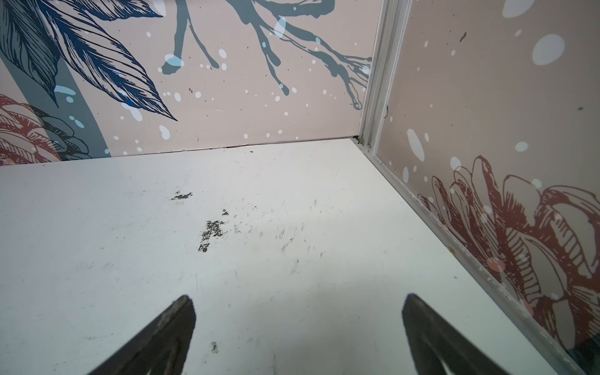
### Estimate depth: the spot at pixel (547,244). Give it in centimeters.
Roughly 21.5 centimeters from the viewpoint.

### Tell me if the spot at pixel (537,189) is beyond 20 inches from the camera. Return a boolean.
False

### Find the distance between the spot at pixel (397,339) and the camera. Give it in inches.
Around 7.2 inches.

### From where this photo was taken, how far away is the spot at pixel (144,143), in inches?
It's roughly 17.4 inches from the lens.

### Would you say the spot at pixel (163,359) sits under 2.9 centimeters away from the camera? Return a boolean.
False

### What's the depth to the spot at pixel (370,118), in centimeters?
Roughly 49.3 centimeters from the viewpoint.

